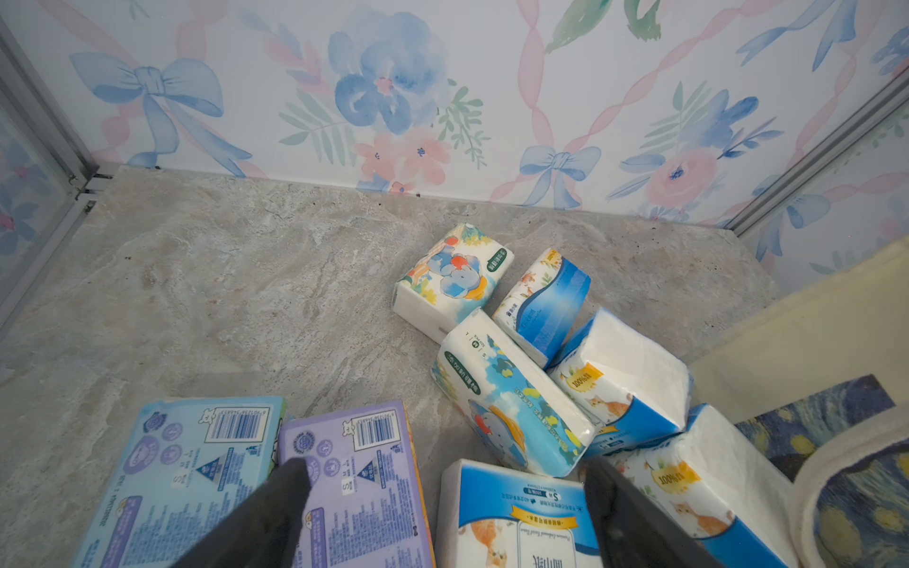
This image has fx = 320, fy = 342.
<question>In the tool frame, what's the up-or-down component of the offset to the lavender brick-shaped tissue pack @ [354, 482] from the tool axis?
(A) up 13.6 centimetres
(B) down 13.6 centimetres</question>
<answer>B</answer>
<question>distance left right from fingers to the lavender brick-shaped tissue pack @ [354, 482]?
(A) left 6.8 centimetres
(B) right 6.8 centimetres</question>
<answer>A</answer>
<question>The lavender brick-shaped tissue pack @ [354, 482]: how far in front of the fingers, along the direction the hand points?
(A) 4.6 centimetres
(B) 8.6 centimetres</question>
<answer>B</answer>
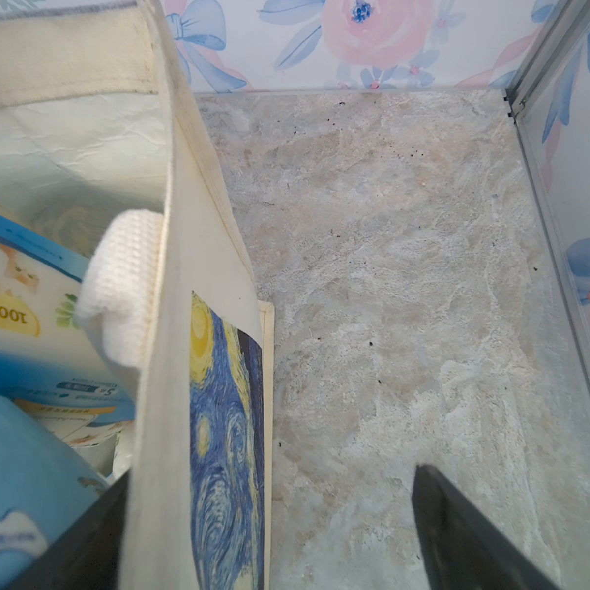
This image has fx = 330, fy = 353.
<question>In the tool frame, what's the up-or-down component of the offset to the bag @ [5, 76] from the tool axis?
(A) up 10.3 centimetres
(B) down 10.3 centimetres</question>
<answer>A</answer>
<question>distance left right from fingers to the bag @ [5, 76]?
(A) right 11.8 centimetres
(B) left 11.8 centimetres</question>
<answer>B</answer>
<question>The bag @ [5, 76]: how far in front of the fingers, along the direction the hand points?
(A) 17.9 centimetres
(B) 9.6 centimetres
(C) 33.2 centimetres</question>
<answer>B</answer>
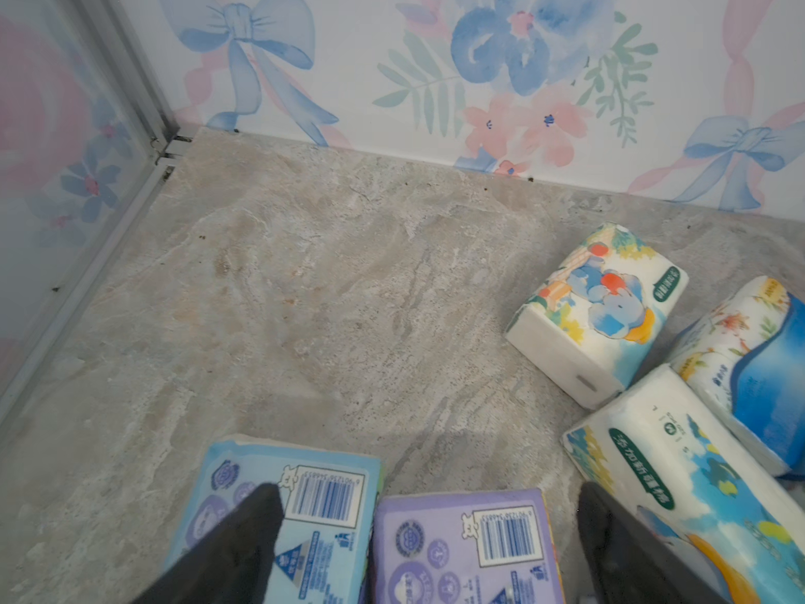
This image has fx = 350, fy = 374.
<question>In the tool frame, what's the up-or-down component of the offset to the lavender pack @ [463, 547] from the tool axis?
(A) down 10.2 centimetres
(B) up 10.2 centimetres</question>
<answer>A</answer>
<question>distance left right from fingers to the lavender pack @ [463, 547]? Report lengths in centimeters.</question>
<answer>right 1.7 centimetres</answer>
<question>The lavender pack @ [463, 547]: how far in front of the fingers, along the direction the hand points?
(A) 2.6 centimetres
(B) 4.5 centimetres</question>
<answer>B</answer>
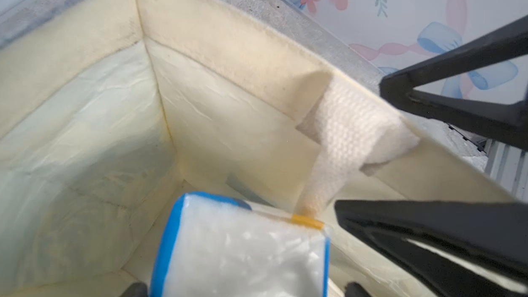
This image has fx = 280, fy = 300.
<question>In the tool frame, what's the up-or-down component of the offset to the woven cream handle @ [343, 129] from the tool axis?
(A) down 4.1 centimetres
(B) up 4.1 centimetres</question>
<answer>B</answer>
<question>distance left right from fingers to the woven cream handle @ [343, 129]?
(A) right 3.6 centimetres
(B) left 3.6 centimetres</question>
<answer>A</answer>
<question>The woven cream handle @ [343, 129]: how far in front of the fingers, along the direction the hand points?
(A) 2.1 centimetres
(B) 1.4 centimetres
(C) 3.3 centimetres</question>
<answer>C</answer>
